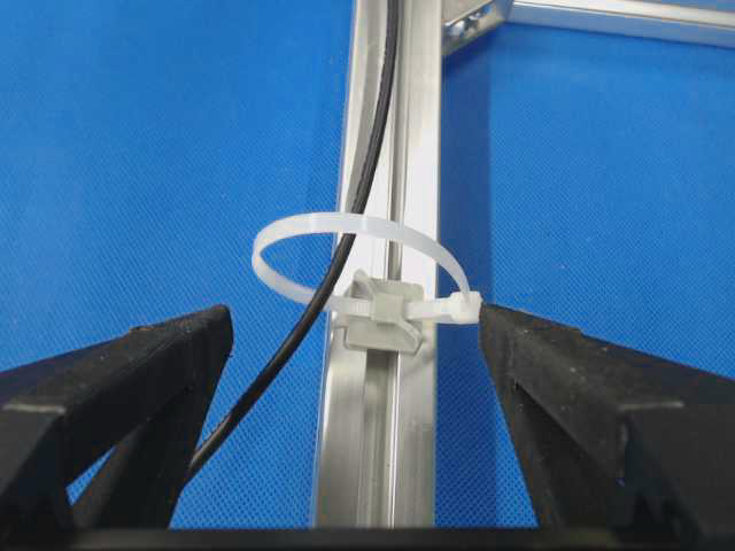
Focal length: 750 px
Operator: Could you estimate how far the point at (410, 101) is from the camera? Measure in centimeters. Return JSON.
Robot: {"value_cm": 23.5}
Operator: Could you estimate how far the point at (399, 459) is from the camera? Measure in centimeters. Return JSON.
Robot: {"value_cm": 18.5}
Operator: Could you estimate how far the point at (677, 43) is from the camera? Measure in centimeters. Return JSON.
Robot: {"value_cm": 29.3}
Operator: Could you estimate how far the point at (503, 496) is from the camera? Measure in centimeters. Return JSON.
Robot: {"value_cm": 21.2}
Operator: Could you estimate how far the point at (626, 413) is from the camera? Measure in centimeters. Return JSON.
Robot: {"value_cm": 9.3}
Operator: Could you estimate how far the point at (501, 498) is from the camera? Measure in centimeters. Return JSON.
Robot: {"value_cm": 21.1}
